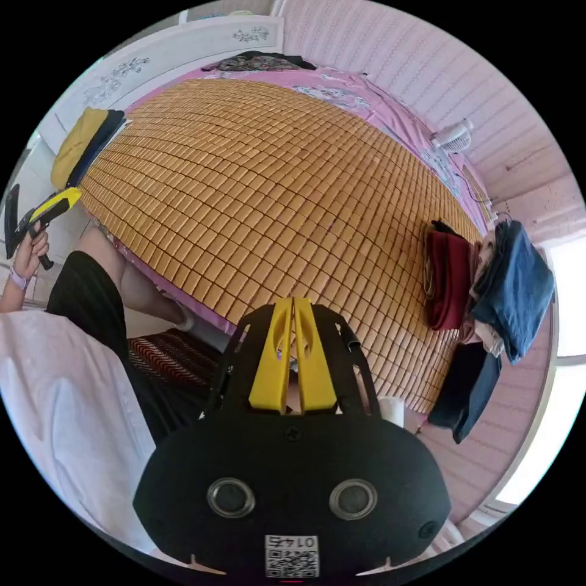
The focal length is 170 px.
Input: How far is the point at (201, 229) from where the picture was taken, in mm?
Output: About 285 millimeters.
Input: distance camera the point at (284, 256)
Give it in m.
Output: Roughly 0.309 meters.
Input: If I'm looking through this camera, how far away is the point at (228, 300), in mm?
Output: Looks like 281 millimeters.
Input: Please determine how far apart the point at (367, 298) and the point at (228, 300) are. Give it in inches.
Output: Approximately 10.5 inches.
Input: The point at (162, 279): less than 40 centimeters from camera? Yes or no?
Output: yes
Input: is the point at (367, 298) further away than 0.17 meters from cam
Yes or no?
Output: yes
